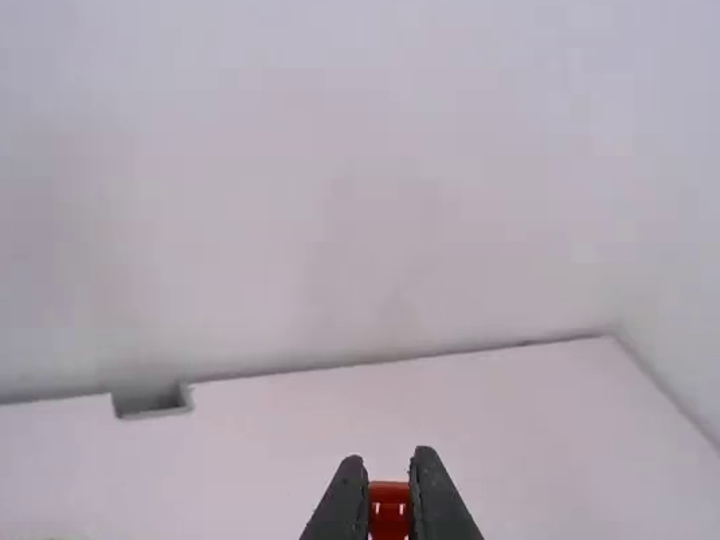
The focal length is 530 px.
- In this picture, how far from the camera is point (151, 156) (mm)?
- I'd estimate 368mm.
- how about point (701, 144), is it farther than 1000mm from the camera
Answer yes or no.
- No.
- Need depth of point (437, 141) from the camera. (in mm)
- Approximately 474mm.
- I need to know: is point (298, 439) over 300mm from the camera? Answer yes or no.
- Yes.
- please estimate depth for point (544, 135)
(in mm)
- About 532mm from the camera.
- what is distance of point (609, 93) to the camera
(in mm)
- It's roughly 535mm from the lens.
